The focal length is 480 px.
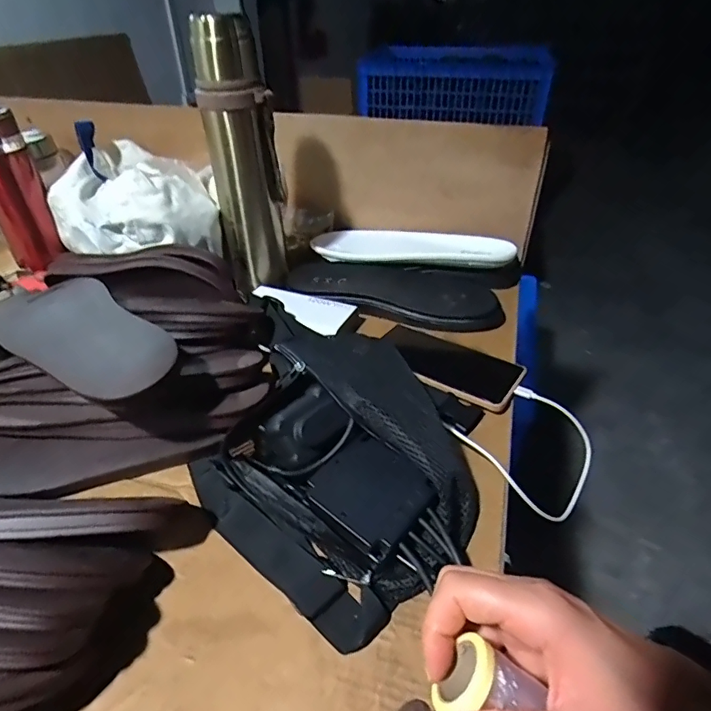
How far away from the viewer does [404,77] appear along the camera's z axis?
2001mm

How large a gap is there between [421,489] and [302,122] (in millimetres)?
564

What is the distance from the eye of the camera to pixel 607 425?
1.556 meters

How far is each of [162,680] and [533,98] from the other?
2.249m

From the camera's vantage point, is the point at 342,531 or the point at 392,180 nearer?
the point at 342,531

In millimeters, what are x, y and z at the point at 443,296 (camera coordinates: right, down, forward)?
(115, -77, 626)

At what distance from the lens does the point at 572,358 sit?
1830mm

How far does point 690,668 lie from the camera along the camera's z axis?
0.710ft

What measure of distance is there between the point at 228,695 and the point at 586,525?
3.745 ft

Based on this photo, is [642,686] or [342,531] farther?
[342,531]

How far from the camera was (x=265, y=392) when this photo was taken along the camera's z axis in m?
0.449

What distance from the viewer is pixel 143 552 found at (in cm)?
35.9

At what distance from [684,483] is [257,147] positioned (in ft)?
4.913

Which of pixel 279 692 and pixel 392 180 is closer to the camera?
pixel 279 692

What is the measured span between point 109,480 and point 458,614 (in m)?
0.326

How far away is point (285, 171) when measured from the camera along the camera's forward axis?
0.744m

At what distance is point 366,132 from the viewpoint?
2.169 feet

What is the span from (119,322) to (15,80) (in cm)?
210.2

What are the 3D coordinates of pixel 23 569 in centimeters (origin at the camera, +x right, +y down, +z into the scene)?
(-20.0, 12.9, 28.9)

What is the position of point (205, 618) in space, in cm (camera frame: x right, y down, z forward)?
(-10.4, 18.2, 33.3)

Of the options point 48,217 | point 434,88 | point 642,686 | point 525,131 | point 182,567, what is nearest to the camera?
point 642,686

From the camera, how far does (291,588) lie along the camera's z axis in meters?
0.341

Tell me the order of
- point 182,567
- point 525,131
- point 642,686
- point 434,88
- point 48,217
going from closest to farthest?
point 642,686 → point 182,567 → point 525,131 → point 48,217 → point 434,88
